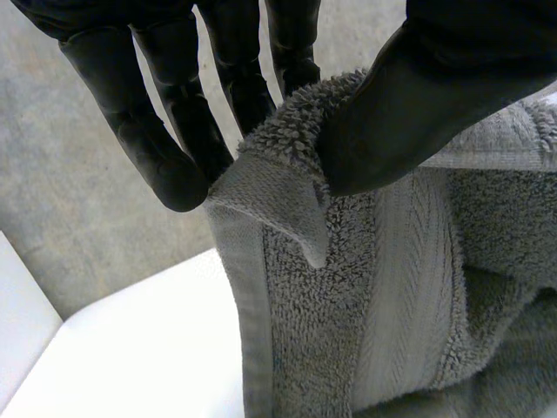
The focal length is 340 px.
Looking through the camera, point (107, 131) is about 23.3 inches away.
The segment joining point (92, 197) and point (111, 350) has a length of 11.2 inches.
Straight-line distance, point (117, 187) to point (107, 131): 4.0 inches.
